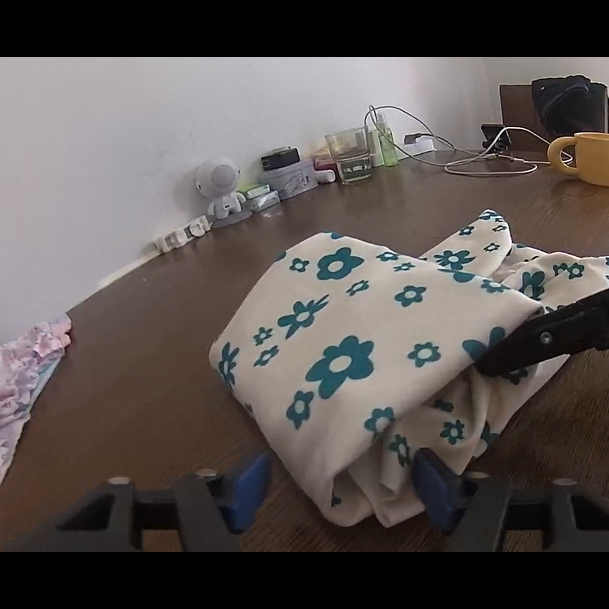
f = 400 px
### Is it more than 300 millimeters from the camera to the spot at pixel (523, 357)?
no

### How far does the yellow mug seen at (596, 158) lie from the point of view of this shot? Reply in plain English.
In camera coordinates, the yellow mug seen at (596, 158) has a depth of 459 millimeters.

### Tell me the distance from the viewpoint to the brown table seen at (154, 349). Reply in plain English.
The camera is separated from the brown table seen at (154, 349) by 357 millimeters.

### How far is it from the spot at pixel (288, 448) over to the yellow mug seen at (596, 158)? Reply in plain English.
A straight line from the spot at pixel (288, 448) to the yellow mug seen at (596, 158) would be 611 millimeters long.

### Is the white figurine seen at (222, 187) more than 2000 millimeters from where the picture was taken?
no

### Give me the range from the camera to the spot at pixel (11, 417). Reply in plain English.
Along the camera's viewing axis, the spot at pixel (11, 417) is 300 millimeters out.

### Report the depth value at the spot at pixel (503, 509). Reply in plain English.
The image puts the spot at pixel (503, 509) at a depth of 71 millimeters.

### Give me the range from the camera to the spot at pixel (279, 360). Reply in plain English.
The z-distance from the camera to the spot at pixel (279, 360) is 187 millimeters.

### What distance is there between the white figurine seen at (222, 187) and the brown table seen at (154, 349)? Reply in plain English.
The straight-line distance between the white figurine seen at (222, 187) and the brown table seen at (154, 349) is 449 millimeters.

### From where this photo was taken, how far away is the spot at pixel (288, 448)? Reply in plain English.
Looking through the camera, the spot at pixel (288, 448) is about 155 millimeters away.

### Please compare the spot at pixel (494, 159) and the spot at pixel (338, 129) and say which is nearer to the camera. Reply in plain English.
Weighing the spot at pixel (494, 159) against the spot at pixel (338, 129) for camera distance, the nearer is the spot at pixel (494, 159).

